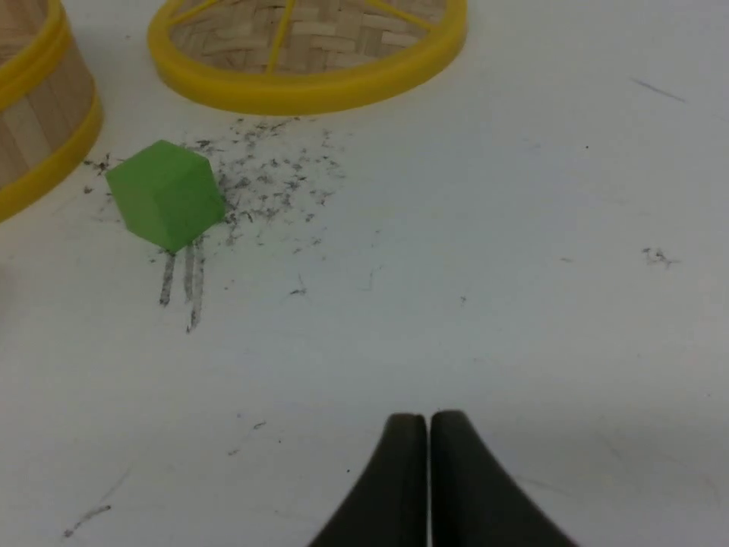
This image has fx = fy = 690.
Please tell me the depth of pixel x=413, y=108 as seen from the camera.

It's roughly 41.6 centimeters from the lens.

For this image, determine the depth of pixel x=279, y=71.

42.2 centimeters.

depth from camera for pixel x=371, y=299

Pixel x=371, y=299 sits about 30.1 centimeters away.

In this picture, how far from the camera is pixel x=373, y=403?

It's roughly 26.0 centimeters from the lens.

